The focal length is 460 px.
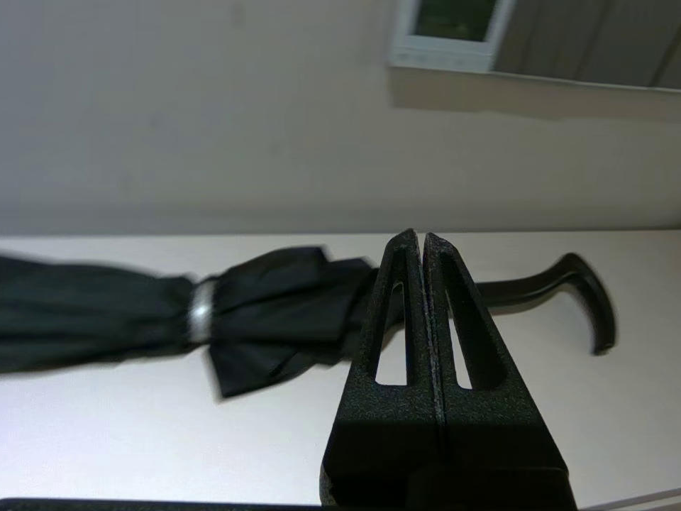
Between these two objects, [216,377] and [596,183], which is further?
[596,183]

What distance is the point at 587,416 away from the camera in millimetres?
350

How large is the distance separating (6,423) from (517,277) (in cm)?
42.3

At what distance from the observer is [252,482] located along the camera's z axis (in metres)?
0.298

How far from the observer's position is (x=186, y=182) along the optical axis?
43.6 centimetres

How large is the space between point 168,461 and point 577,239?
45.4 centimetres

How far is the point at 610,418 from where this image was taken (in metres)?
0.350

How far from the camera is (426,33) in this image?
34.9 cm

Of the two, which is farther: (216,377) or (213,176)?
(213,176)

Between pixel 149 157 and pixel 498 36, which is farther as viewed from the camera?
pixel 149 157

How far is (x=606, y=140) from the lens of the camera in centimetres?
46.0

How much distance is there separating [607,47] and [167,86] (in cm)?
36.4

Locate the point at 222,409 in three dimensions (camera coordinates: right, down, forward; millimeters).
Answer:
(-82, 108, 328)

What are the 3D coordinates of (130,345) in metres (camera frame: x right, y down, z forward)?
(-0.144, 0.063, 0.331)

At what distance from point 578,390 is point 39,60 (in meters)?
0.484

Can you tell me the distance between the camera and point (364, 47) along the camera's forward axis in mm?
367

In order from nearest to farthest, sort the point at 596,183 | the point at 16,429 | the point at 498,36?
the point at 16,429, the point at 498,36, the point at 596,183

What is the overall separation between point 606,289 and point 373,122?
0.291 m

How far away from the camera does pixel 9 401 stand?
0.321 meters

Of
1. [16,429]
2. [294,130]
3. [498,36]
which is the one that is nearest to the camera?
[16,429]

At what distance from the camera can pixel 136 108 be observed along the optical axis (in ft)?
1.252

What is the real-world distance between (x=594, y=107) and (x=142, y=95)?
1.333ft

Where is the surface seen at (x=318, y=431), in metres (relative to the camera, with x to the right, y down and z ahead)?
(-0.015, 0.124, 0.324)
